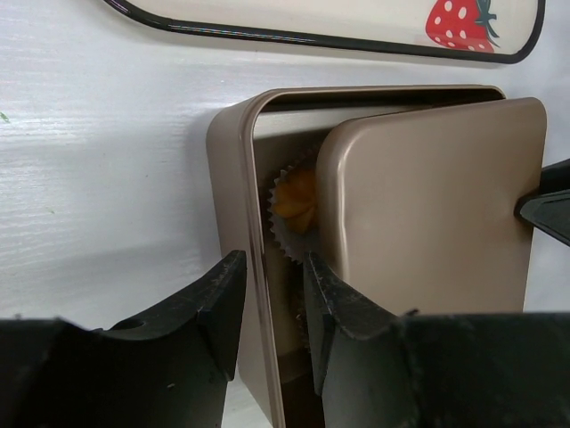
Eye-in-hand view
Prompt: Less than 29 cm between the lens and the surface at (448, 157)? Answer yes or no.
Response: yes

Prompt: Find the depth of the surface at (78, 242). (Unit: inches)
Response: Depth: 6.7 in.

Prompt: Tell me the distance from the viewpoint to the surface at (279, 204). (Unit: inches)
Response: Maybe 8.3 in.

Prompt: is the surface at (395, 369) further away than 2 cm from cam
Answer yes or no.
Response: yes

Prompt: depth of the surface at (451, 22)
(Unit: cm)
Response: The camera is 26.3 cm from the surface at (451, 22).

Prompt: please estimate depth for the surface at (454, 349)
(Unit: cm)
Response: Its depth is about 3.2 cm.

